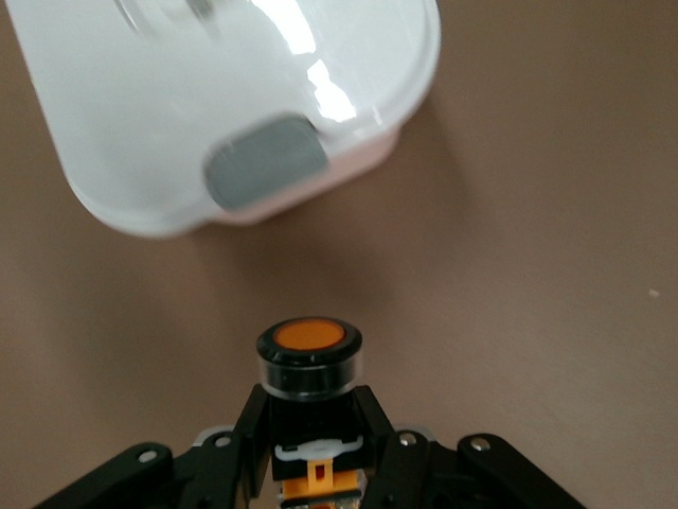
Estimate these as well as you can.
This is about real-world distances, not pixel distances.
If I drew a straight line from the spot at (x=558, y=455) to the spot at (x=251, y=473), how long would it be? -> 11.8 inches
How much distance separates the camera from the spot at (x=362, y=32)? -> 8.8 inches
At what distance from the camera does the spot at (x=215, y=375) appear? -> 15.0 inches
